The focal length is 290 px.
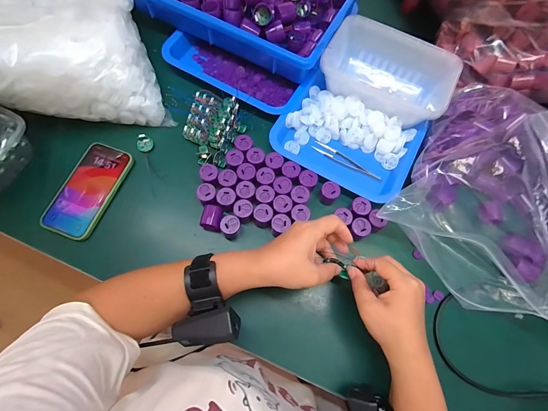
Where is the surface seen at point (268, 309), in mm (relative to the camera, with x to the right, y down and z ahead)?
(-7, 141, 389)

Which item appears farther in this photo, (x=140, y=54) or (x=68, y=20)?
(x=140, y=54)

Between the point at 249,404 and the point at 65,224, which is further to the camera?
the point at 65,224

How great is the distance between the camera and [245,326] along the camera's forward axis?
37.6cm

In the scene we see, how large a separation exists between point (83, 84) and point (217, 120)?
0.193 meters

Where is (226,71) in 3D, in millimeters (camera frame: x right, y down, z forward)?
(-88, -250, 537)

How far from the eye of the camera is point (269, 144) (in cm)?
46.5

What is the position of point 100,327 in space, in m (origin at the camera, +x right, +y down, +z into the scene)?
(-0.172, 0.121, 0.286)

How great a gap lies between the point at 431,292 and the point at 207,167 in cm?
38.0

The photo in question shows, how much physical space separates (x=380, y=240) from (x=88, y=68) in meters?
0.496

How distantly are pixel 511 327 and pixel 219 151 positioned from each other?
1.662 feet

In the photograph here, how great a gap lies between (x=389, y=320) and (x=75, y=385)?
0.962 feet

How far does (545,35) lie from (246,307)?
2.015 feet

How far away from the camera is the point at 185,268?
0.328m

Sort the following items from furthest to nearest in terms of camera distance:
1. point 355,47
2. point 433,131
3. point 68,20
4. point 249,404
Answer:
1. point 355,47
2. point 433,131
3. point 68,20
4. point 249,404

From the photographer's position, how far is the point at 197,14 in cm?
47.4

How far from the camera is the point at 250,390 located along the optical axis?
284 mm

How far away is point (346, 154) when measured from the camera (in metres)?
0.490

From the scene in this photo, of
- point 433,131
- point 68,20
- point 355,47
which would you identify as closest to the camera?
point 68,20

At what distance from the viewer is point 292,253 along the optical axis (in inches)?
12.73

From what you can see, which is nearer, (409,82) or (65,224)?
(65,224)

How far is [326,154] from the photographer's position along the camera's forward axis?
483mm

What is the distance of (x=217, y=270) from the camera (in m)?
0.324
